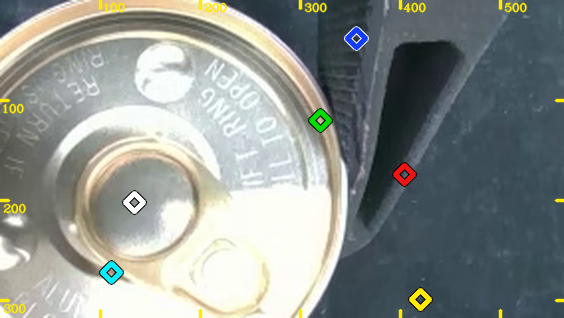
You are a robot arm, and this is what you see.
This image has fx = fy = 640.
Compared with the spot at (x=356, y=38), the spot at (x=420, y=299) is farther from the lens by 1.3 inches.
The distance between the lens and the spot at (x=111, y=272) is 3.7 inches.
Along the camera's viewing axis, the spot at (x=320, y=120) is 4.0 inches out.
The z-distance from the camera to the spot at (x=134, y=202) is 3.8 inches.
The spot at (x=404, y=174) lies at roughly 4.1 inches from the camera.
